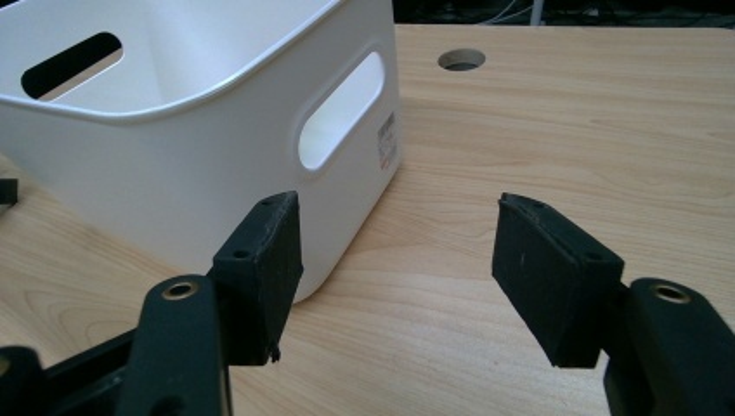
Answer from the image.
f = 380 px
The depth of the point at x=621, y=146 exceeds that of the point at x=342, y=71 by 10.2 cm.
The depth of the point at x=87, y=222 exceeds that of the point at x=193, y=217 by 15.5 cm.
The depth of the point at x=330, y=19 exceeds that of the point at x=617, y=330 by 8.8 cm.
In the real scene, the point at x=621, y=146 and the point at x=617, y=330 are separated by 26.3 cm, point to point.
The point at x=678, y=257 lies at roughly 21.3 cm from the camera.
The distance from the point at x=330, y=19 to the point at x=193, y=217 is 10.4 cm.
